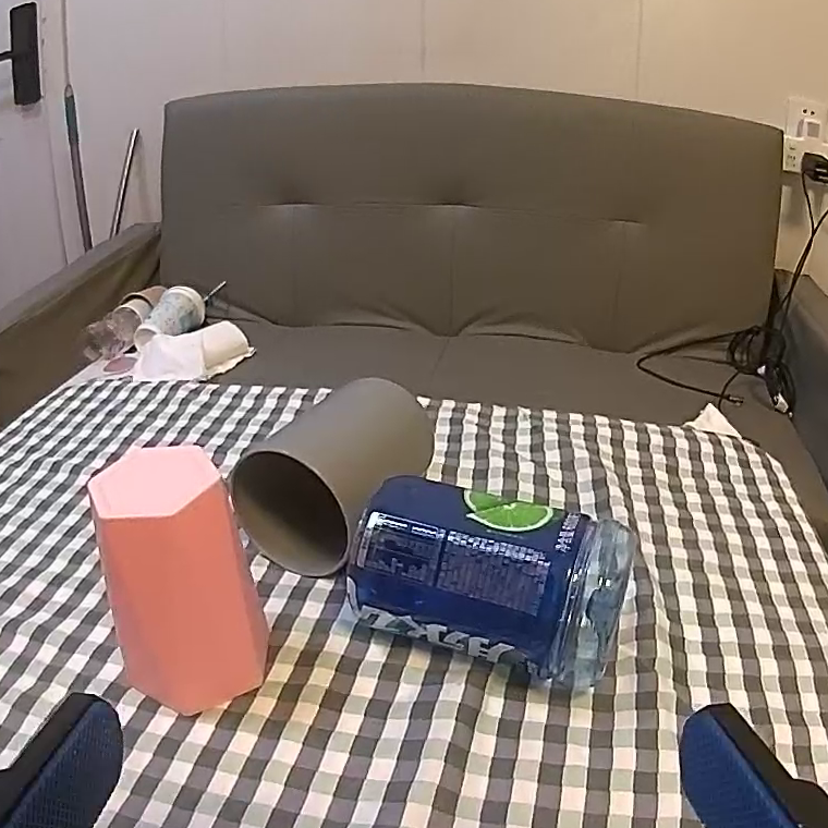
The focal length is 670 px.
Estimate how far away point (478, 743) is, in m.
0.255
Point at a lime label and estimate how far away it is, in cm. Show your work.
Position in the image: (515, 516)
Edges: (466, 506), (547, 523)
Apparent size = sqrt((547 - 466)^2 + (523 - 506)^2) = 83 px
Real size: about 3.4 cm
Depth = focal length * real size / apparent size = 670 * 3.4 / 83 = 27.4 cm
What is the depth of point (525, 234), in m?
1.079
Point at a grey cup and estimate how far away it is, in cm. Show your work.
Position in the image: (309, 526)
Edges: (259, 548), (401, 387)
Apparent size = sqrt((401 - 259)^2 + (548 - 387)^2) = 215 px
Real size: about 11.5 cm
Depth = focal length * real size / apparent size = 670 * 11.5 / 215 = 35.8 cm
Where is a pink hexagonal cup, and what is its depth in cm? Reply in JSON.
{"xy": [189, 620], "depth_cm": 24.1}
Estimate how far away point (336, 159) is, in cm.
108.7
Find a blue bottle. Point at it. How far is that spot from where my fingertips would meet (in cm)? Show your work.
Where the fingertips would meet: at (410, 693), depth: about 12.9 cm
Blue bottle: at (467, 570), depth: about 25.8 cm
Forward = object depth - fingertip depth = 25.8 - 12.9 = 12.9 cm
Right of the fingertips: about 2.3 cm
Down from the fingertips: about -1.3 cm
Total distance = sqrt(forward^2 + right^2 + down^2) = sqrt(12.9^2 + 2.3^2 + (-1.3)^2) = 13.2 cm
